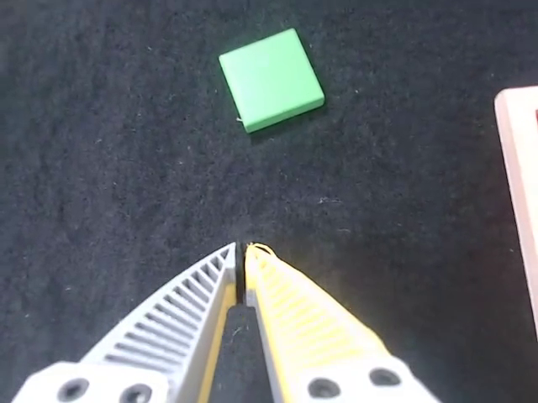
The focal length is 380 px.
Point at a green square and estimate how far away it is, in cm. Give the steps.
Position in the image: (271, 80)
Edge pixels: (232, 95), (311, 65)
Span in pixels = sqrt((311 - 232)^2 + (95 - 65)^2) = 85 px
True span ≈ 3.5 cm
Distance = focal length * true span / span in pixels = 380 * 3.5 / 85 = 15.6 cm
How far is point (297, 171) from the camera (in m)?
0.16
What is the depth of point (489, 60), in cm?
15.8
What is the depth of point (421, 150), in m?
0.15
